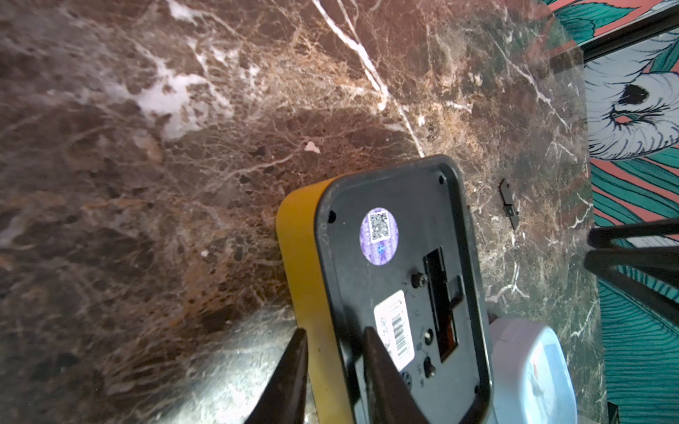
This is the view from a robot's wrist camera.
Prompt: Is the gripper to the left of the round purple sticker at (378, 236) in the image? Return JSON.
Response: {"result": true}

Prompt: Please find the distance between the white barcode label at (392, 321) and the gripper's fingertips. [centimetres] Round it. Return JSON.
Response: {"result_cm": 3}

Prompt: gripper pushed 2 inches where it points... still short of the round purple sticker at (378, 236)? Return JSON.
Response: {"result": false}

